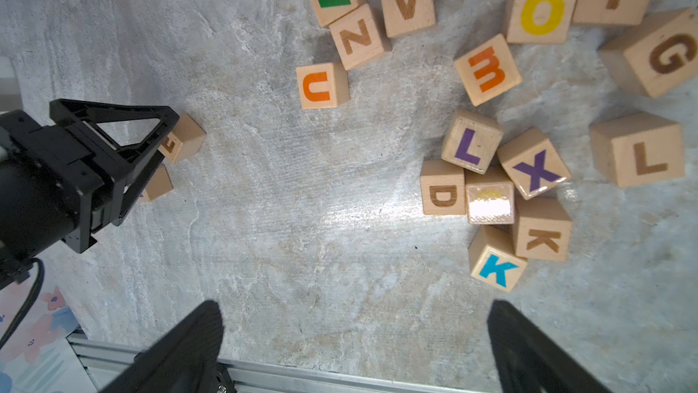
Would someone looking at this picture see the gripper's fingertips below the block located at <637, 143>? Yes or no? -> Yes.
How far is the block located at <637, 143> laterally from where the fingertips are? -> My estimate is 15.4cm right.
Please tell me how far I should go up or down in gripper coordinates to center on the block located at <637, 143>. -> The gripper should go 2.3cm up.
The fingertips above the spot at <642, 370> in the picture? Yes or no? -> Yes.
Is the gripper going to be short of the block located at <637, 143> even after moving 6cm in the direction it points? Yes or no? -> yes
